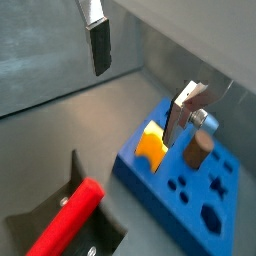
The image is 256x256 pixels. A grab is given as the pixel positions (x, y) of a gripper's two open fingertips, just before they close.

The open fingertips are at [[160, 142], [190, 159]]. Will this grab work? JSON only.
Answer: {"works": false, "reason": "finger_hits_object"}

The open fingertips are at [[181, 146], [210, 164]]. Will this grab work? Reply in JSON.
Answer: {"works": true}

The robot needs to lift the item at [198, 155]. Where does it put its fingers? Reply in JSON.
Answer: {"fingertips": [[184, 138], [208, 165]]}

